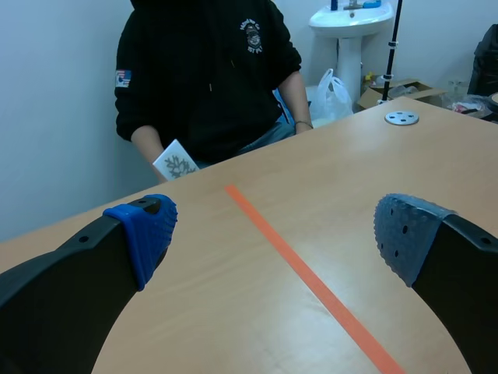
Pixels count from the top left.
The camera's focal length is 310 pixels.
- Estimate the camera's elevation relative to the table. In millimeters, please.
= 336
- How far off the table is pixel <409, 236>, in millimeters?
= 258
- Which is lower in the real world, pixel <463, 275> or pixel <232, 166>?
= pixel <232, 166>
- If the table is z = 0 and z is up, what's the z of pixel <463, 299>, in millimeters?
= 256
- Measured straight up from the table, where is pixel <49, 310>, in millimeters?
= 281
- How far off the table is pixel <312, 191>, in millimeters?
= 0
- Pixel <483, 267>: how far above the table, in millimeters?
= 268
